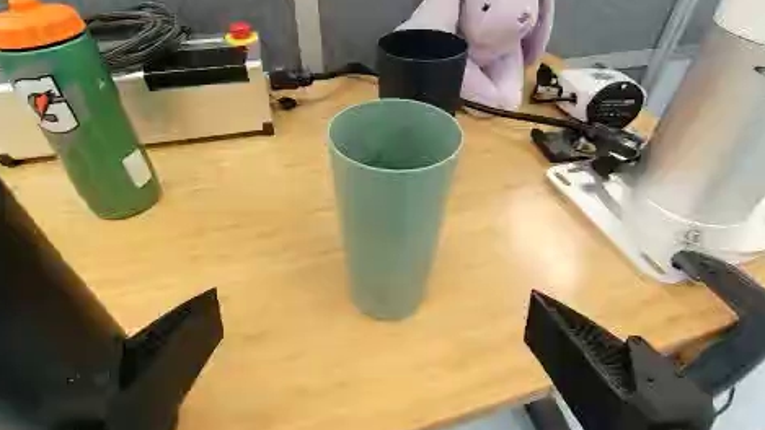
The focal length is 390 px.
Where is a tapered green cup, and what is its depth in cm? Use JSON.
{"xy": [392, 243], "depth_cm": 25.7}
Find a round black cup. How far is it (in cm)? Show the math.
Pixel: (421, 74)
Edges: (377, 63), (462, 75)
Apparent size = sqrt((462 - 377)**2 + (75 - 63)**2) = 86 px
True size ~ 7.9 cm
Distance from the camera = focal length * true size / apparent size = 390 * 7.9 / 86 = 35.8 cm
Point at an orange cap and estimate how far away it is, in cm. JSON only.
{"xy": [35, 23], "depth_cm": 29.2}
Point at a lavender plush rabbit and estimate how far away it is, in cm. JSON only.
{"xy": [506, 10], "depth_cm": 50.2}
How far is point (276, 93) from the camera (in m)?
0.633
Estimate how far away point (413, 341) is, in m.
0.319
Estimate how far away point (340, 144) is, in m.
0.270
